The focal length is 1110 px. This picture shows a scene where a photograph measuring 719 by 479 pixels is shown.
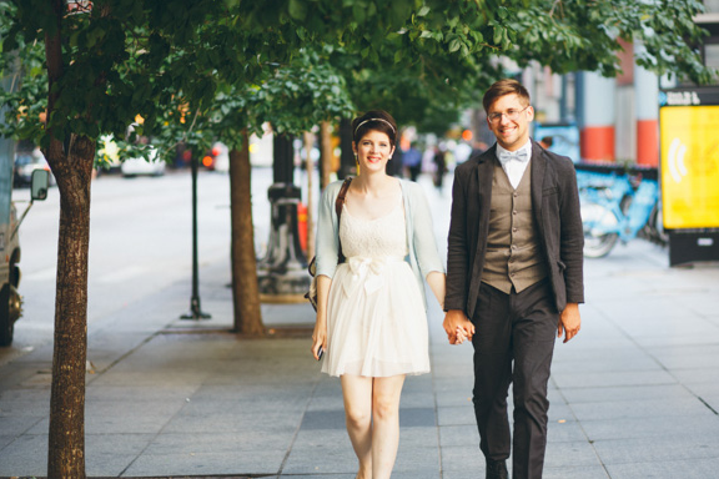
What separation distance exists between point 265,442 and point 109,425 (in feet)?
4.05

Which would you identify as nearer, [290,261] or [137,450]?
[137,450]

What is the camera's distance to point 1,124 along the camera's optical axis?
9303 millimetres

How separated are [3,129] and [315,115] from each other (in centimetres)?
259

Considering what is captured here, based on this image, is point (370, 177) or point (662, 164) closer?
point (370, 177)

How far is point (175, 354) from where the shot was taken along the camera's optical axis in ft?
34.5

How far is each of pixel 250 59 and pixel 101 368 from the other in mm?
4946

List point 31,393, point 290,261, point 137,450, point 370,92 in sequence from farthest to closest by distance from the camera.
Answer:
point 290,261
point 370,92
point 31,393
point 137,450

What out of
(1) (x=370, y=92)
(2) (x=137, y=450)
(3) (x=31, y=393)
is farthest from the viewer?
(1) (x=370, y=92)

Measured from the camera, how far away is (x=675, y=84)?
14997 millimetres

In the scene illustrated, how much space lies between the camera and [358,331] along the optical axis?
16.6 feet

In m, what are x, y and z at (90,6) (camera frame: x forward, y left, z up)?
(6.14, 1.48, 1.28)

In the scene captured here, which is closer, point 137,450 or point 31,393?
point 137,450

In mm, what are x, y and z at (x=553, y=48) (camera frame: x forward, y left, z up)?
(9338, -1637, 1616)

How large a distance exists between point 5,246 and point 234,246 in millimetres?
2217

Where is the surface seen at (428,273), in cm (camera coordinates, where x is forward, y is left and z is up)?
(515, -32, -16)

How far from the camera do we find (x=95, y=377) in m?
9.39

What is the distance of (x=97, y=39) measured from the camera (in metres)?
5.28

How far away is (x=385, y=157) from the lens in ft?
16.7

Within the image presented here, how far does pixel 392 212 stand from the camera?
5110mm

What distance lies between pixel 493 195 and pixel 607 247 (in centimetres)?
1345

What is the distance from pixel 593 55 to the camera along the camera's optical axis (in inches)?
385

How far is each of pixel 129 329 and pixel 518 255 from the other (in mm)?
8095
